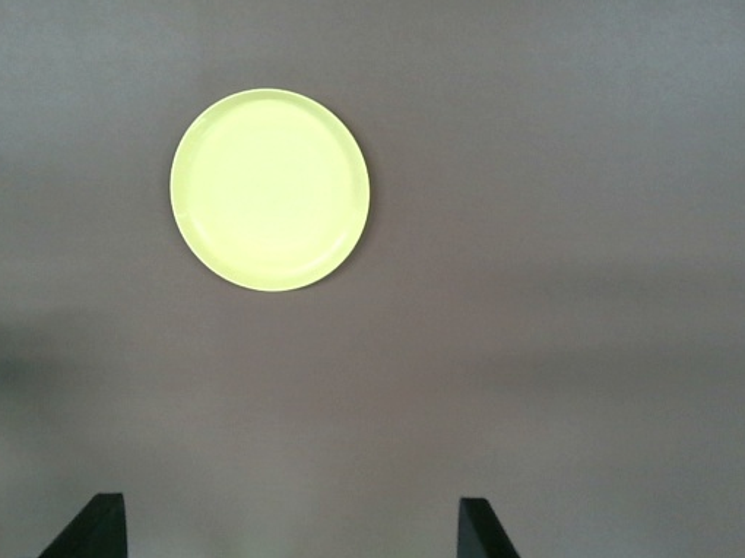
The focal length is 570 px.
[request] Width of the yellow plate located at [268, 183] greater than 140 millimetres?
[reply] yes
